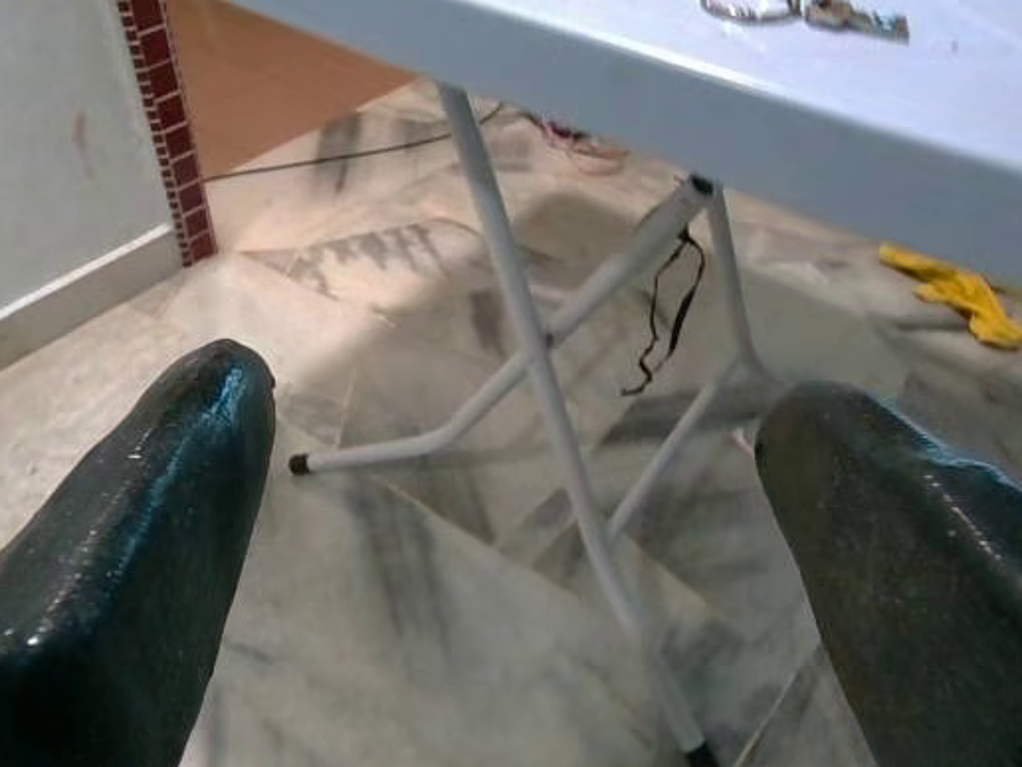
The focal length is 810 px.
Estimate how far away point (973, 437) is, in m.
1.15
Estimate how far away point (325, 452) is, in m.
1.05
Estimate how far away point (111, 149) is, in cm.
119.0
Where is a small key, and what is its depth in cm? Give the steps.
Pixel: (832, 12)
Edge pixels: (807, 9), (907, 25)
Size in pixels = √((907 - 807)² + (25 - 9)²) = 101 px
True size ≈ 3.7 cm
Distance from the camera = focal length × true size / size in pixels = 810 × 3.7 / 101 = 29.7 cm
